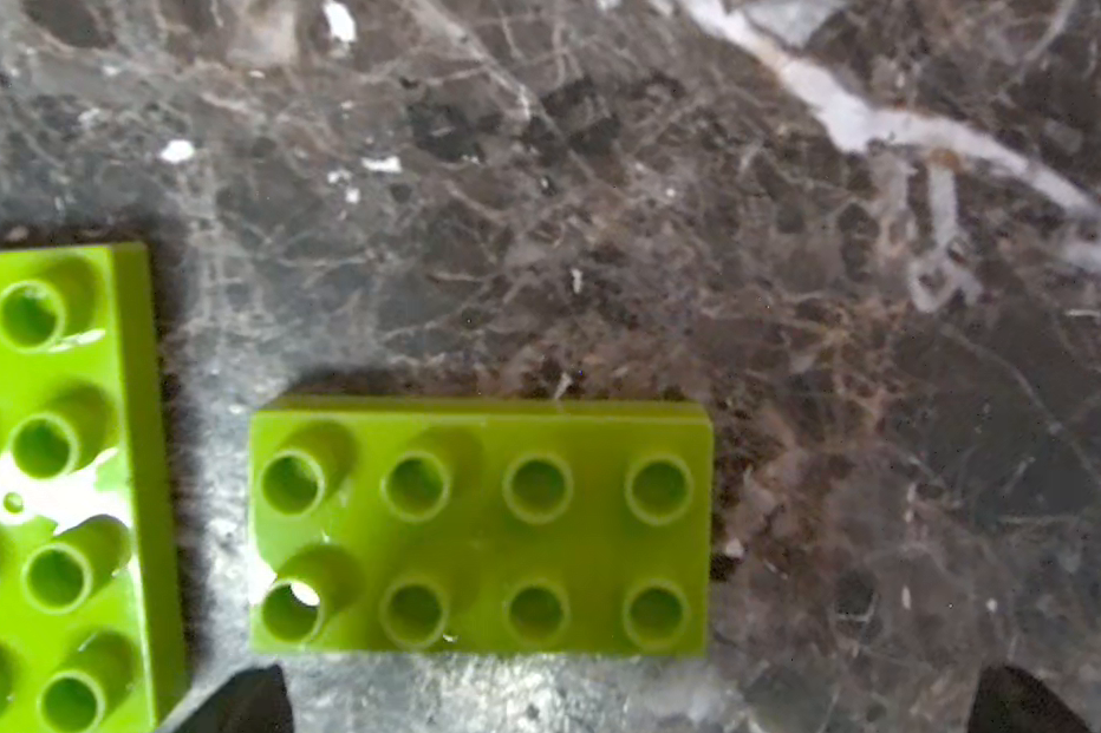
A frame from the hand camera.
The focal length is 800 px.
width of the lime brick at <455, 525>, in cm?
3.2 centimeters.
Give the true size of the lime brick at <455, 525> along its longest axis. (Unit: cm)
6.1 centimeters.
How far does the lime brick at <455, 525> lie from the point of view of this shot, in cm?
10.6 centimeters.
